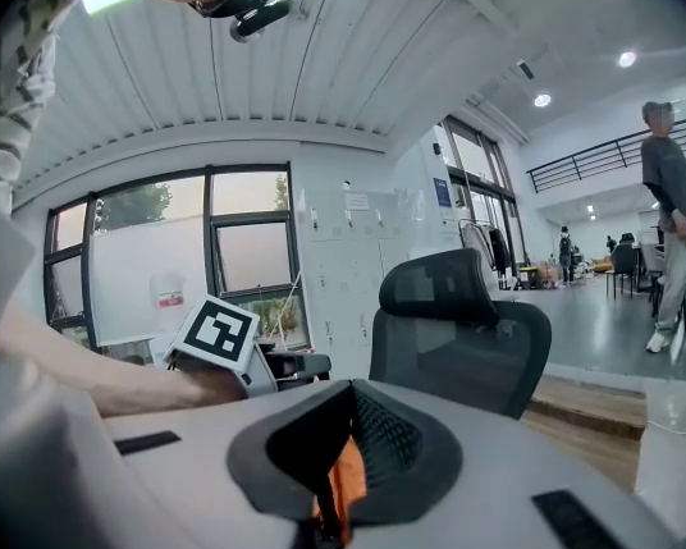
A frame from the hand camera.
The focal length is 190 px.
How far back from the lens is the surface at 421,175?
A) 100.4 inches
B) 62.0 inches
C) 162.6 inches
A
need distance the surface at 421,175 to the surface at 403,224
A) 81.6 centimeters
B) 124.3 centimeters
B
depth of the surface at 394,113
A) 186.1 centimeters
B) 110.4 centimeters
A
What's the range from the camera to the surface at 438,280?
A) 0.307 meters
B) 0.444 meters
B
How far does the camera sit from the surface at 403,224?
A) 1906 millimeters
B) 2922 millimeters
A
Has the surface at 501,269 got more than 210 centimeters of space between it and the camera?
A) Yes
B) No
A
